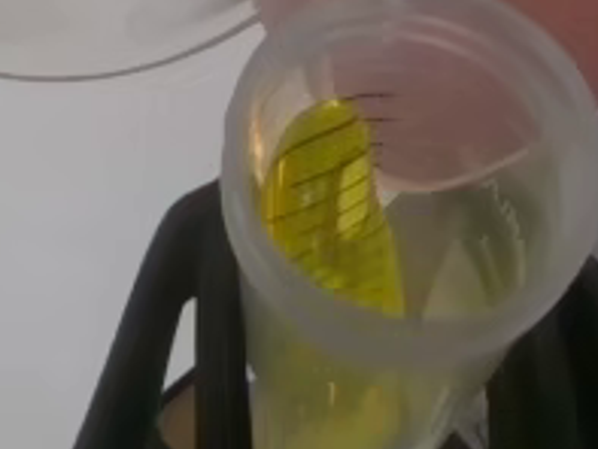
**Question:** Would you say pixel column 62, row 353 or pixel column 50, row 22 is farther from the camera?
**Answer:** pixel column 62, row 353

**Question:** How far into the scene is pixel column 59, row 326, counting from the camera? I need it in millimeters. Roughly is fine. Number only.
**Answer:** 311

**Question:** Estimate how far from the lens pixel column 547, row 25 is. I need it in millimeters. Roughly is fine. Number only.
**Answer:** 270

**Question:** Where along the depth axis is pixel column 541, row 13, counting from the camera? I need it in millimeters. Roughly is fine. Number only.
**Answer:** 271

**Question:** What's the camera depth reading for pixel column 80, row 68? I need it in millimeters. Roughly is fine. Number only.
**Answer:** 246

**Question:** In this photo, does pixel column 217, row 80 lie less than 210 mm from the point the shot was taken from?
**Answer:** no

